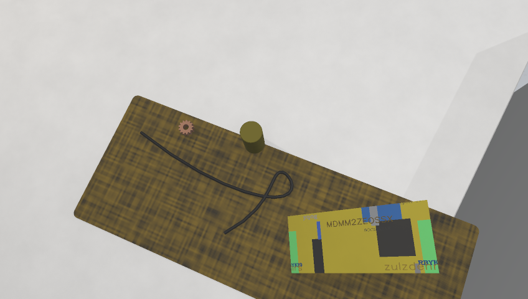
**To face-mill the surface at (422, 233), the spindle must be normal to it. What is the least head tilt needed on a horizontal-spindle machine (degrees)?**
53

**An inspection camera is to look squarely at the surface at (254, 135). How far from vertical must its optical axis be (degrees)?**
0

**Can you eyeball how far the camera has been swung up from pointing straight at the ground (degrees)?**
15

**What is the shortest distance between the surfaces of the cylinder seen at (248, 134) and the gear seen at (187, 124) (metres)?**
0.083

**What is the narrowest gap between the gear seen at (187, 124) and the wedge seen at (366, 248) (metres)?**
0.198

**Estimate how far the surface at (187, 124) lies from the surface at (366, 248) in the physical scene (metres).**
0.321

